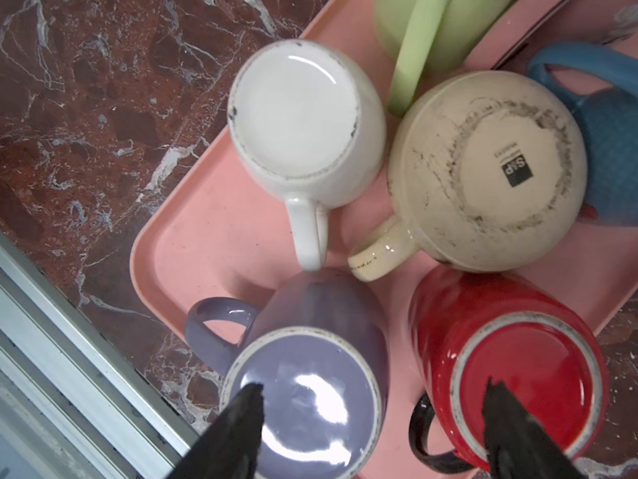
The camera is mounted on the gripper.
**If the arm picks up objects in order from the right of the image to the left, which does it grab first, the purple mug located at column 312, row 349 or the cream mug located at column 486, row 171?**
The cream mug.

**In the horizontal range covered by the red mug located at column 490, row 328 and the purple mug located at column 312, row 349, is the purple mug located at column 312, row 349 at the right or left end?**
Left.

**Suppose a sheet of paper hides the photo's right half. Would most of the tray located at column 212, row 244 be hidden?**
No.

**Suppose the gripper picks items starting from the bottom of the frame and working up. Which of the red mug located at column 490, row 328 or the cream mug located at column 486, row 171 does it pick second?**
The cream mug.

